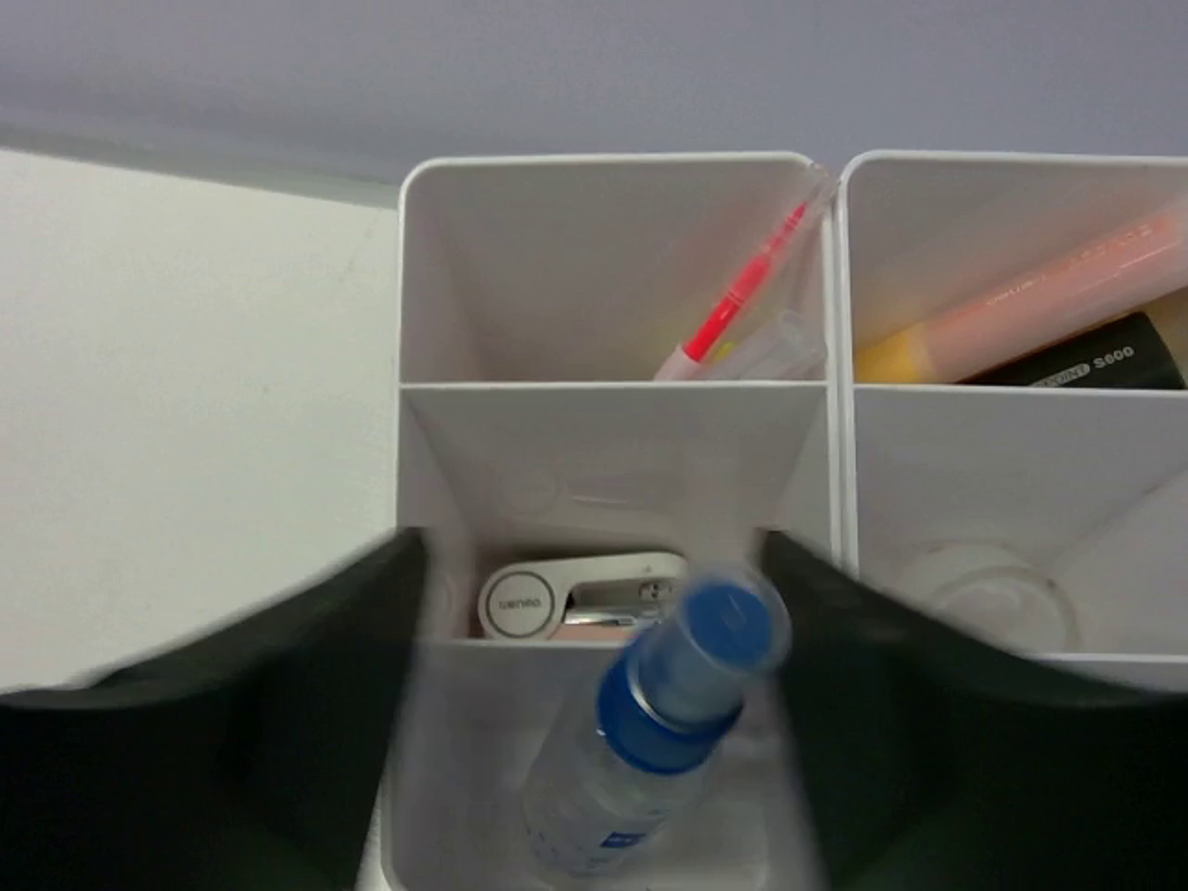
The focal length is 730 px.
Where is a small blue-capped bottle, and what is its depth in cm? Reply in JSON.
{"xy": [624, 760], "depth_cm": 11.8}
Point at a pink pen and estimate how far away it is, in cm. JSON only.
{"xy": [682, 366], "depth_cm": 17.9}
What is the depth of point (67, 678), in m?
0.236
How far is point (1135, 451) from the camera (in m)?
0.170
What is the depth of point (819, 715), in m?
0.100
